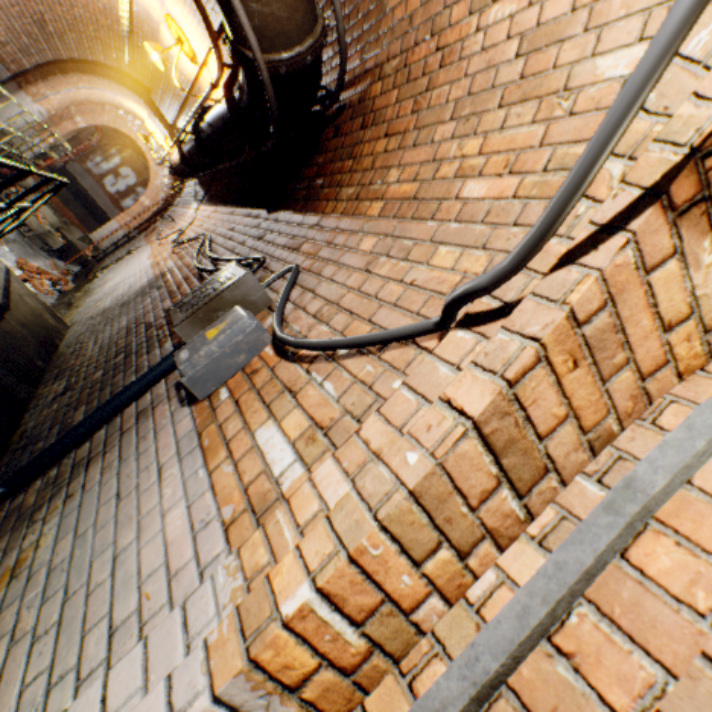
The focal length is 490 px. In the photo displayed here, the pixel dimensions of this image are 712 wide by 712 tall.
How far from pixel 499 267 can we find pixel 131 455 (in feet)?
5.97

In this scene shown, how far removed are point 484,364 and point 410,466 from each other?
9.7 inches

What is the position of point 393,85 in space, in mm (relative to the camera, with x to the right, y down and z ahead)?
(207, -1481, 2556)

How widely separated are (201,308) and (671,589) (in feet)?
7.07

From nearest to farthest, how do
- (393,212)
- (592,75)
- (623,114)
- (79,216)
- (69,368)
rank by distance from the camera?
1. (623,114)
2. (592,75)
3. (393,212)
4. (69,368)
5. (79,216)

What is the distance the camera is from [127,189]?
31846 millimetres

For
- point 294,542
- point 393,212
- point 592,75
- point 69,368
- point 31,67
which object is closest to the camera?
point 294,542

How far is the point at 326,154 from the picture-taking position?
3304 mm

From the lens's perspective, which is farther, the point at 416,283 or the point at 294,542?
the point at 416,283

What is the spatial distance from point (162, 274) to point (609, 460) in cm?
558

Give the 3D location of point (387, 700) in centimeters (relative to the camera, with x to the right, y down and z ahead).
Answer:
(6, 62, 93)

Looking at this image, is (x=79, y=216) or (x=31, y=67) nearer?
(x=31, y=67)

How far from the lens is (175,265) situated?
221 inches

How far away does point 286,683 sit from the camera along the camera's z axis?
864 millimetres

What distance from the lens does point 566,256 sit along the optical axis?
970 mm

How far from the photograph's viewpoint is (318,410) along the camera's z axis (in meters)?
1.55

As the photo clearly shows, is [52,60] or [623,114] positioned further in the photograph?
[52,60]

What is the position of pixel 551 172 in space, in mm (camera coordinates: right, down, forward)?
(578, -542, 1373)

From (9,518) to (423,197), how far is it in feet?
7.88

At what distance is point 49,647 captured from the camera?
1468mm

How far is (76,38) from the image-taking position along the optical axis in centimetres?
1047

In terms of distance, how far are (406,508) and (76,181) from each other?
119 ft

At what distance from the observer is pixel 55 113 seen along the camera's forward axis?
56.3 feet
